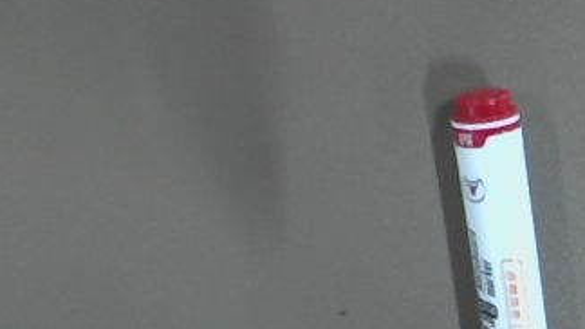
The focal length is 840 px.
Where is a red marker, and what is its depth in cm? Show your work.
Pixel: (488, 123)
Opposite edges: (479, 304), (541, 295)
Size in the image = sqrt((541 - 479)**2 + (304 - 295)**2) = 63 px
True size ~ 1.5 cm
Distance = focal length * true size / size in the image = 840 * 1.5 / 63 = 20.0 cm
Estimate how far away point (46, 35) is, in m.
0.21
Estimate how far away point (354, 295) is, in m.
0.21
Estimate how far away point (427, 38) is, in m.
0.20
